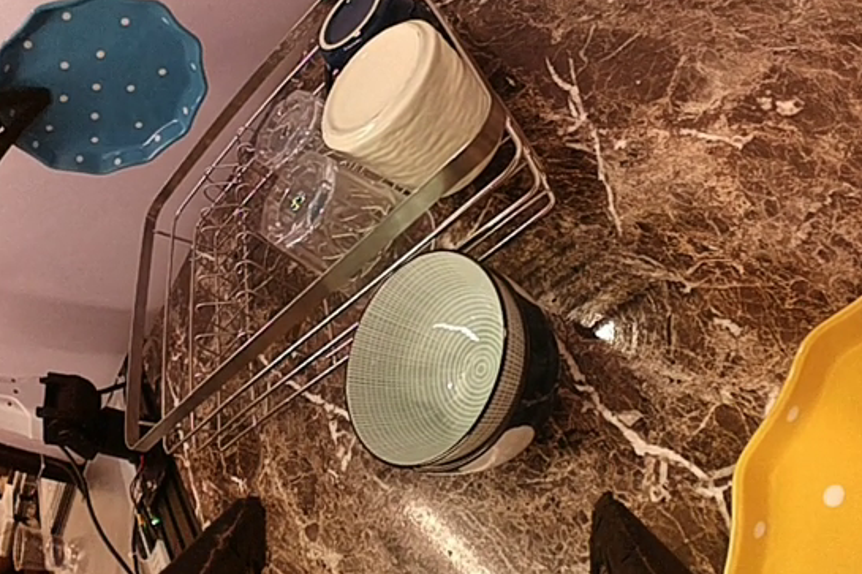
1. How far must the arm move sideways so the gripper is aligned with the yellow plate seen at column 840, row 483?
Best guess: 0.146 m to the right.
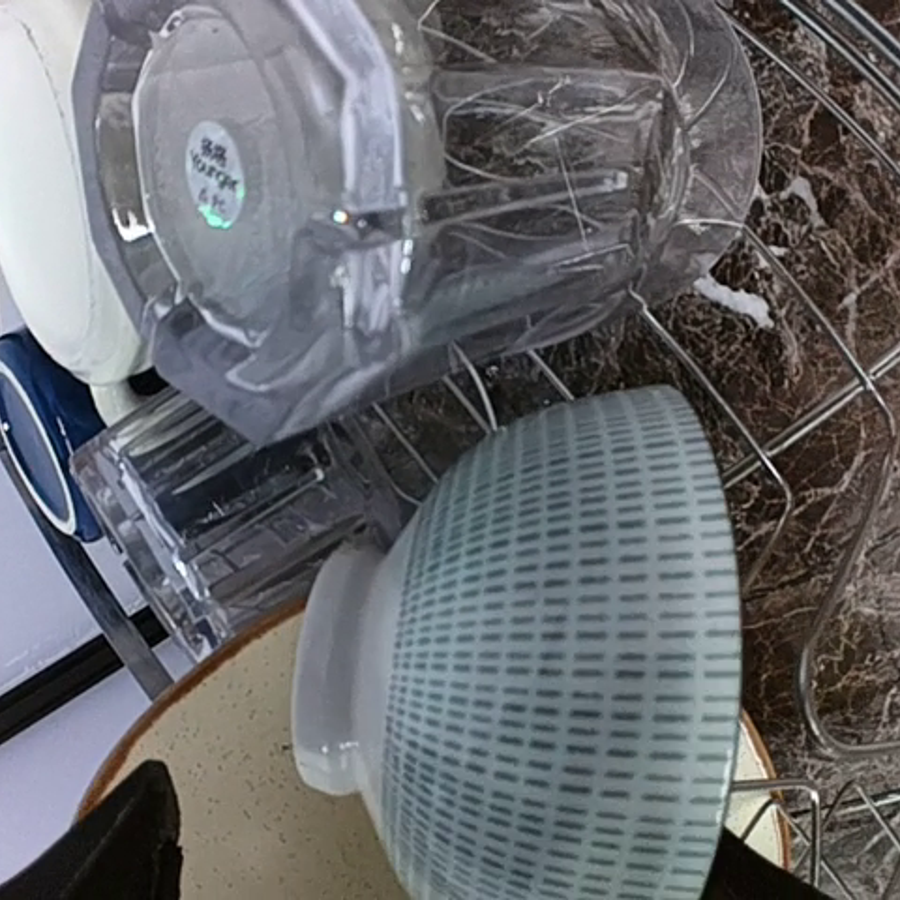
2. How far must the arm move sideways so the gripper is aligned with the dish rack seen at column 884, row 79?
Best guess: 0.101 m to the right.
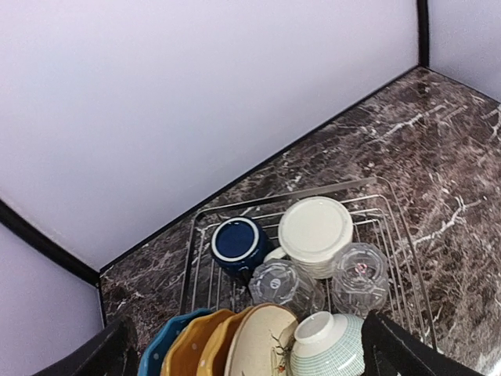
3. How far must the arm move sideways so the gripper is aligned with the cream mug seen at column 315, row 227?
Best guess: 0.091 m to the right.
